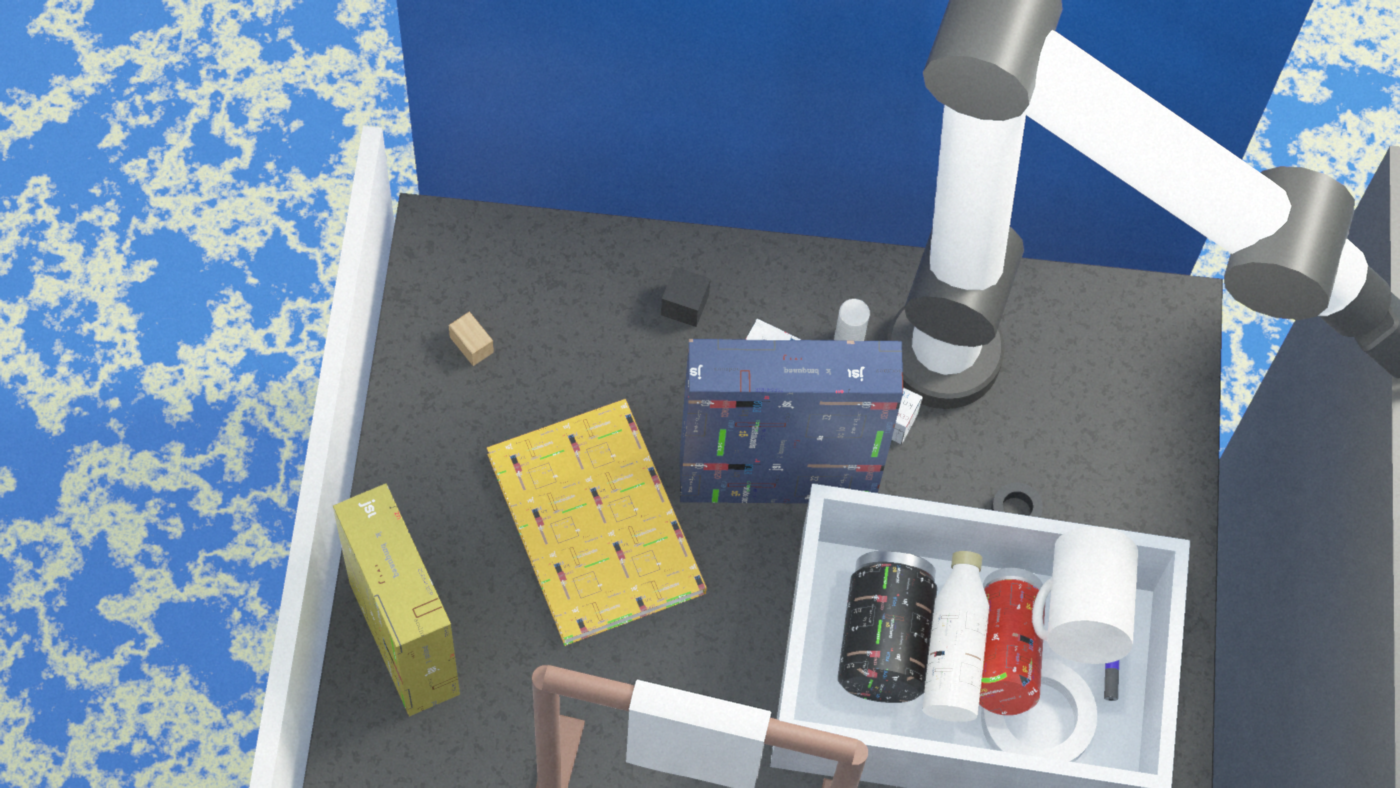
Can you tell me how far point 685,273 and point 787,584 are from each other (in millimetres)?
355

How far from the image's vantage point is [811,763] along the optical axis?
2695 mm

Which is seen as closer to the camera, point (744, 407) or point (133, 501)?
point (744, 407)

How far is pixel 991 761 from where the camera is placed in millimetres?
2612

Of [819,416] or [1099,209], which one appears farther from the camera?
[1099,209]

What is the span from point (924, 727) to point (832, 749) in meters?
0.42

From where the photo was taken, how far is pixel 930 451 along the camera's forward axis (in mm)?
2875

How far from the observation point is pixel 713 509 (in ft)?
9.31

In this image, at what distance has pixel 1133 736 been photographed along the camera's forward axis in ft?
9.03

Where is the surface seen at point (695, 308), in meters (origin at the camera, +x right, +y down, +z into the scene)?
(-0.005, -0.091, 2.888)

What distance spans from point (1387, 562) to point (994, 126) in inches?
22.18

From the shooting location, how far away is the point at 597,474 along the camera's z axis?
283.0 cm

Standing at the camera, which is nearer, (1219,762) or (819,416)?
(819,416)

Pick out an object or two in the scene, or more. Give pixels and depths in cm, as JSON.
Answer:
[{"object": "bottle", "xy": [957, 643], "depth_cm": 265.0}, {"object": "jar", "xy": [1011, 643], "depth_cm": 268.5}]

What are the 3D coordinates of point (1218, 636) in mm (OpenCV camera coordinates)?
(632, 296, 3320)

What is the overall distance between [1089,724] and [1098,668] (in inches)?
2.89

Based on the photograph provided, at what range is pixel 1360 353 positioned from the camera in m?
2.74

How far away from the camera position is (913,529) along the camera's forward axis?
2.76 meters
